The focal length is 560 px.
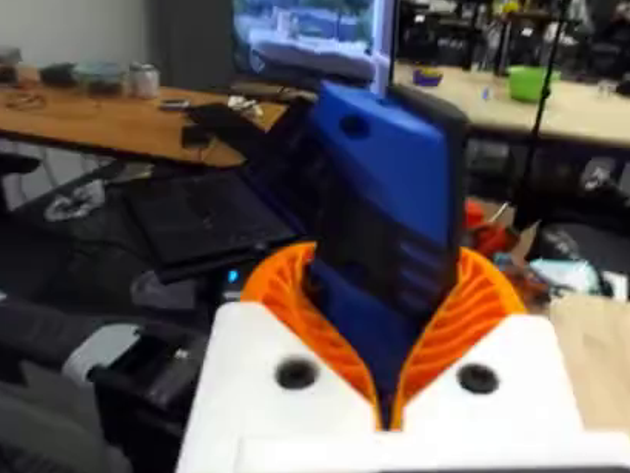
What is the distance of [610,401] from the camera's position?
0.648 meters

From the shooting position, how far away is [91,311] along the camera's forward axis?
76.81 inches

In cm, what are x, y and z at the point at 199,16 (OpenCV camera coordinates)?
(-55.0, -106.0, 274.0)

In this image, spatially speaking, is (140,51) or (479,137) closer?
(479,137)

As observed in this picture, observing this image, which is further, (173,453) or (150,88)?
(150,88)

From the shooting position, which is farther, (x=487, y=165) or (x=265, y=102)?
(x=487, y=165)

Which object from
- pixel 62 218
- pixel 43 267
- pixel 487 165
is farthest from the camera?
pixel 487 165

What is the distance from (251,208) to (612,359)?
604 mm

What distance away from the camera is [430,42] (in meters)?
2.536

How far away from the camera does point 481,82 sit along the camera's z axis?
7.980 feet

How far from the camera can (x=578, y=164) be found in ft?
7.535

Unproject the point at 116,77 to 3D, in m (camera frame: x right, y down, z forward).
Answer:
(-0.620, -0.501, 1.826)

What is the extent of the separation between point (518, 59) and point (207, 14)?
149.6 centimetres

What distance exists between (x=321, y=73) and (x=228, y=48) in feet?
4.714

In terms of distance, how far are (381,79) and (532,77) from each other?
3.822ft

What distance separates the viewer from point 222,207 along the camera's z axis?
0.984 m

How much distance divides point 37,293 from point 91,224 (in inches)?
41.58

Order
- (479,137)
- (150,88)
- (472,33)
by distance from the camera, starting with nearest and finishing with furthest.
(150,88)
(479,137)
(472,33)

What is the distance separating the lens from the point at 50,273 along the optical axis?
4.857 ft

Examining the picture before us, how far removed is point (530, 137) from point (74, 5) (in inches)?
75.40

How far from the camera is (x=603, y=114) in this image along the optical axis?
7.015 feet

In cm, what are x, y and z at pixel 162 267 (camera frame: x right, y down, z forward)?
(-21.6, 4.4, 83.4)

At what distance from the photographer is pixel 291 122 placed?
109.8 cm
